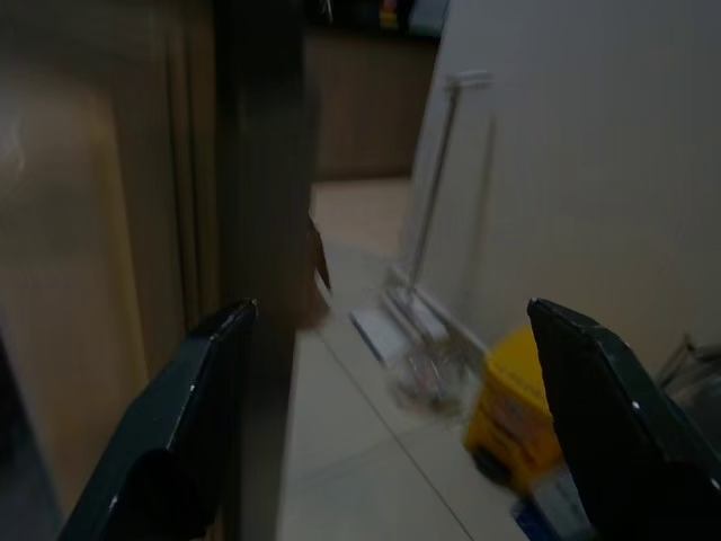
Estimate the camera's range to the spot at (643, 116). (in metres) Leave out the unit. 0.824
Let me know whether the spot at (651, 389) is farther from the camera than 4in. Nope
